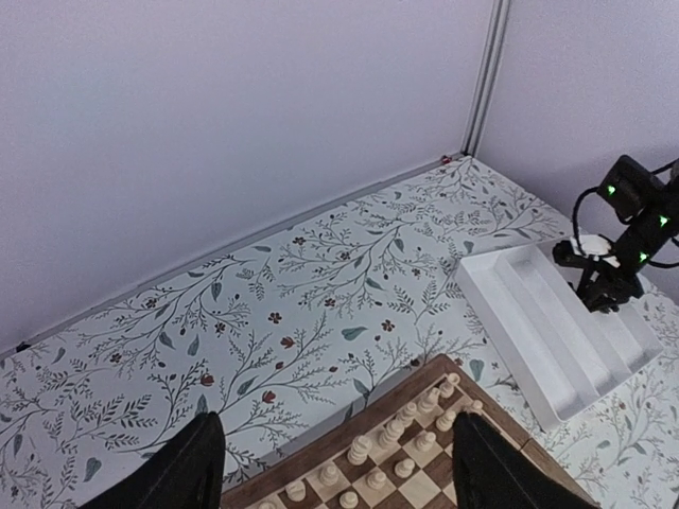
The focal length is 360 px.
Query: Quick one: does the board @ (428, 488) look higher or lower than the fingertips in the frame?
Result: lower
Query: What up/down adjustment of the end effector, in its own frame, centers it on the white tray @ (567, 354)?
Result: down by 20.1 cm
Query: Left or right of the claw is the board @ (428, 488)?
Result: right
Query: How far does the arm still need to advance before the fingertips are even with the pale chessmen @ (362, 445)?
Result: approximately 13.3 cm
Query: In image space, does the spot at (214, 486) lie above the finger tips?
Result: no
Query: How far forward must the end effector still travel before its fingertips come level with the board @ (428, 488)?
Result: approximately 9.5 cm
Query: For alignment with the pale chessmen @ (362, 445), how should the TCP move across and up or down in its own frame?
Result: right by 2.3 cm, down by 20.8 cm
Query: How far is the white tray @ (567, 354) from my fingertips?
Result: approximately 42.5 cm
